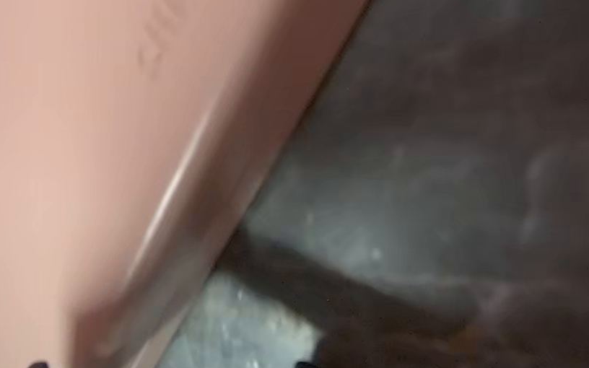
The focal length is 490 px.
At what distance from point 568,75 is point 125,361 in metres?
0.089

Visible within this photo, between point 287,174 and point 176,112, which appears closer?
point 176,112

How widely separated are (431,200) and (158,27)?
5.0cm

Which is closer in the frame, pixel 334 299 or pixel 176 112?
pixel 176 112

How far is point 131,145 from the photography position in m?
0.075

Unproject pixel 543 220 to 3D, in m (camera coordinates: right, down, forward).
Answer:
(0.032, 0.004, 0.079)

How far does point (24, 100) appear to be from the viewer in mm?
87

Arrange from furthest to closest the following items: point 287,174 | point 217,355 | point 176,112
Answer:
1. point 217,355
2. point 287,174
3. point 176,112

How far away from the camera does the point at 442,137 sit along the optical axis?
0.082 metres

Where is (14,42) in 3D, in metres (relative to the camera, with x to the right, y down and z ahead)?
(-0.056, -0.026, 0.085)

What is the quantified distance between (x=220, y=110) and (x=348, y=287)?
4.4 centimetres

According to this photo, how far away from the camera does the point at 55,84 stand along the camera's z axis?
81mm

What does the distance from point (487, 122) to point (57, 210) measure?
75 millimetres

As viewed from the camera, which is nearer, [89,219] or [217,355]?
[89,219]

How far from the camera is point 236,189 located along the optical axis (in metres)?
0.089

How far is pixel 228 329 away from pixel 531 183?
0.067 metres

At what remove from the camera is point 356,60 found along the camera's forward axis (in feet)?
0.278

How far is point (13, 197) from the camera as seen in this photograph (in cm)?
9.8

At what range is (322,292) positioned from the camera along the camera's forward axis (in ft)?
0.326

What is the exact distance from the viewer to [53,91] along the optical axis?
0.269 ft

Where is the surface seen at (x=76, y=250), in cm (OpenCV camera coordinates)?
(-4.2, 1.2, 8.8)

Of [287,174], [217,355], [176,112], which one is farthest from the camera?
[217,355]
